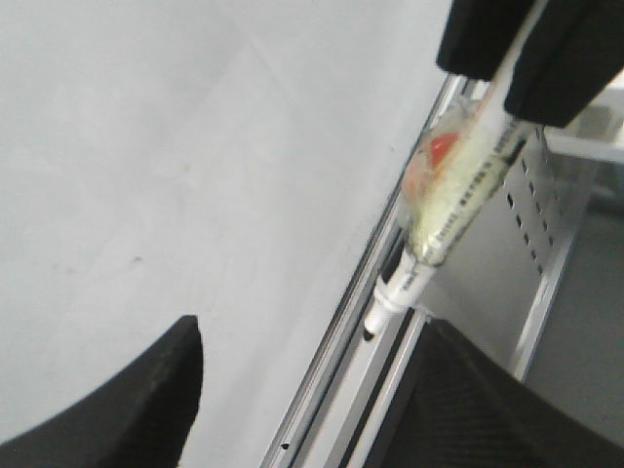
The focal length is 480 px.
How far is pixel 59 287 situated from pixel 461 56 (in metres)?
0.139

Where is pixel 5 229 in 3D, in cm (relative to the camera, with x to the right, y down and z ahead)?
(-9.1, 0.4, 14.3)

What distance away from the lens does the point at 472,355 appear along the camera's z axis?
0.094 m

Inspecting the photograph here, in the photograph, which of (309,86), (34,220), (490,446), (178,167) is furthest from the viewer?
(309,86)

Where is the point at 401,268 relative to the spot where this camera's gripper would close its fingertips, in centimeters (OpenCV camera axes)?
(2.7, -1.7, 3.1)

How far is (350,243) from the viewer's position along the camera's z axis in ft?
0.894

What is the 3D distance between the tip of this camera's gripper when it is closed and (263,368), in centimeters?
13.3

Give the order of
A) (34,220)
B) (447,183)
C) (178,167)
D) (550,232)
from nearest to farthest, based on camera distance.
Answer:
(447,183) → (34,220) → (178,167) → (550,232)

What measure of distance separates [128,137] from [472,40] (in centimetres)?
11.4

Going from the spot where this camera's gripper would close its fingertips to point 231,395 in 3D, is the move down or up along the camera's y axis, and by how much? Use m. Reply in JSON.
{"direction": "down", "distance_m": 0.052}

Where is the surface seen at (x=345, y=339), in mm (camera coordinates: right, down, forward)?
(20, 75, 287)

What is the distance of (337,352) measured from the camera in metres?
0.283

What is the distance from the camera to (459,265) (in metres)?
0.405

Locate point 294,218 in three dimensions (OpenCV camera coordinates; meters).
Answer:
(-0.009, 0.002, 0.233)

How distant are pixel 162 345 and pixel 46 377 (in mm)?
95

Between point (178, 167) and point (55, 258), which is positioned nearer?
point (55, 258)

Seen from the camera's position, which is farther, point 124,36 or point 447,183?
point 124,36

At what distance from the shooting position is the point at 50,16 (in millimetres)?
141

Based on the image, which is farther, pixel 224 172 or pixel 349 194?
pixel 349 194

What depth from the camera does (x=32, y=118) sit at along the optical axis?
0.467ft

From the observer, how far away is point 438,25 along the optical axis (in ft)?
0.964

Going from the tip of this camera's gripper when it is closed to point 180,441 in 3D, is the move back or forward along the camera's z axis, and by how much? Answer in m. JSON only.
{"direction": "back", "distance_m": 0.017}

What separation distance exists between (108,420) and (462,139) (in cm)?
9.8

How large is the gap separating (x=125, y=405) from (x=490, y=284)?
1.470ft

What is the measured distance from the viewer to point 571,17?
8.8cm

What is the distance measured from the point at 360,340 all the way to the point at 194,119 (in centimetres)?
18.9

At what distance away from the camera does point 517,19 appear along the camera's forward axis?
4.15 inches
